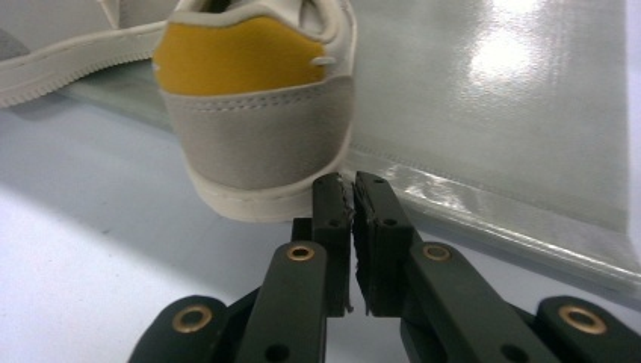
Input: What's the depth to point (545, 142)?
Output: About 5.9 inches.
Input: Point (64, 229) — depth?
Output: I'd estimate 5.6 inches.
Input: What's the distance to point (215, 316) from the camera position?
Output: Around 2.2 inches.
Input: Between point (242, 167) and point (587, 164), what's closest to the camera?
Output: Should be point (242, 167).
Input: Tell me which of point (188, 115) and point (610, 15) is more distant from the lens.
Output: Point (610, 15) lies farther out.
